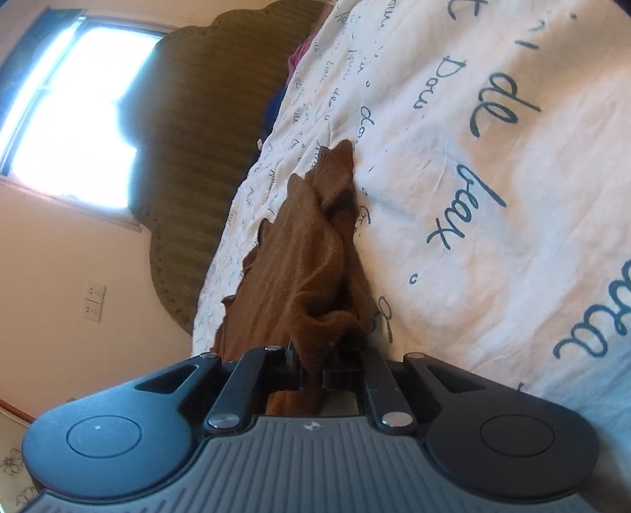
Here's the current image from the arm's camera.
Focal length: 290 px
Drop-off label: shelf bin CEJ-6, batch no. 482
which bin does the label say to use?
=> The label says to use bin CEJ-6.
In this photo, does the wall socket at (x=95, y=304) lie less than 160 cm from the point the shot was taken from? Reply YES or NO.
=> YES
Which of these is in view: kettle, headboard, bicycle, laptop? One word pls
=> Headboard
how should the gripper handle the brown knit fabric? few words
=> Grip gently, avoid snagging the knit
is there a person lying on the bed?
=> No, nobody is lying on the bed.
